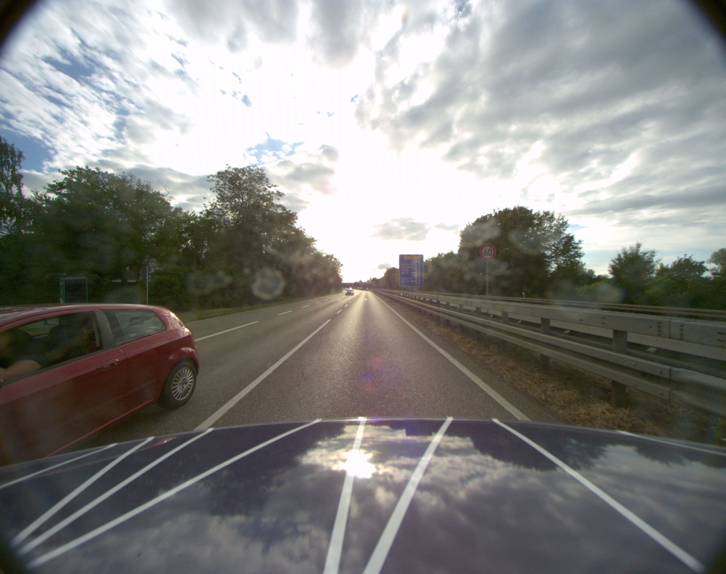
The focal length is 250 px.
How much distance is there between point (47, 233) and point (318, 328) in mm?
32747

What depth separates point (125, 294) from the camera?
1188 inches

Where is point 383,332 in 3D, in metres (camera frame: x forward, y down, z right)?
(9.37, 1.58, 0.71)

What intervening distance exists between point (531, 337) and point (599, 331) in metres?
1.87

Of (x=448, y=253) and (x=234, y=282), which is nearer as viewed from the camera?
(x=234, y=282)

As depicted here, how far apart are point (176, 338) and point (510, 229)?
33.1m

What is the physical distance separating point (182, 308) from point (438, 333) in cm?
1888

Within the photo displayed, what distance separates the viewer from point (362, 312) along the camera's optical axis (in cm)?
1666

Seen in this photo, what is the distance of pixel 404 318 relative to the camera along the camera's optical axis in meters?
13.4

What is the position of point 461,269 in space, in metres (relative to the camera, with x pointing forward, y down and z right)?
(42.59, -3.38, 16.20)

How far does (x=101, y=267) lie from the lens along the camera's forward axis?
25.8m

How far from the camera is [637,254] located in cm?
2779

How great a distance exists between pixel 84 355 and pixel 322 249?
59892mm

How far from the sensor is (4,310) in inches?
776

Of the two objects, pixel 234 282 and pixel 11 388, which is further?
pixel 234 282

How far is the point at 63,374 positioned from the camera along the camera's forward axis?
239cm

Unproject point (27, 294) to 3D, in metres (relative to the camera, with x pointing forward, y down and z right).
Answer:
(20.99, 0.36, -27.79)

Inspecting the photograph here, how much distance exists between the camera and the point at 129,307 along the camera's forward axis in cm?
2562

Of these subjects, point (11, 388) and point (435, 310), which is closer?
point (11, 388)

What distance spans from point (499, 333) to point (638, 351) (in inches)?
94.8

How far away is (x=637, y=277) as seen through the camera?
27.6m

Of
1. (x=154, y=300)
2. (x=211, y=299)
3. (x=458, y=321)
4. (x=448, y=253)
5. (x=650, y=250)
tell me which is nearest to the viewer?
(x=458, y=321)

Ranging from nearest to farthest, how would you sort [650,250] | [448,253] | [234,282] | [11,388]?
[11,388] → [234,282] → [650,250] → [448,253]
